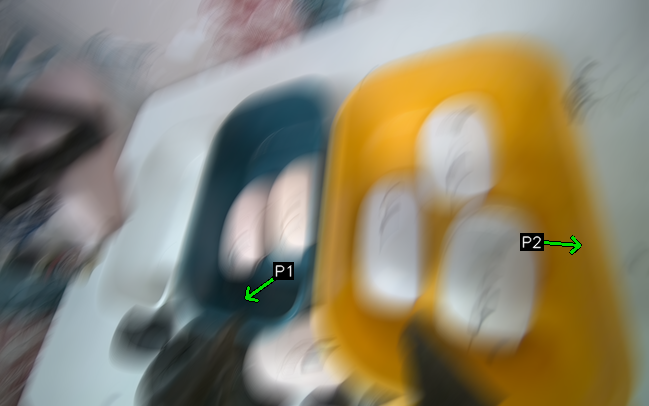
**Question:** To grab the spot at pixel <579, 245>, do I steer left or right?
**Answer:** That's right.

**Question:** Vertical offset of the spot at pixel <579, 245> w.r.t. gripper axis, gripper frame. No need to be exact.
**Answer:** You need 7 mm up.

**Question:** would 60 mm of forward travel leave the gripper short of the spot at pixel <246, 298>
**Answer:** Yes.

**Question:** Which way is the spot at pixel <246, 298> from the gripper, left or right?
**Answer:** Left for the spot at pixel <246, 298>.

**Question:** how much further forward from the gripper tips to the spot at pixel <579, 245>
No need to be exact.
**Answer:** The spot at pixel <579, 245> is 45 mm ahead.

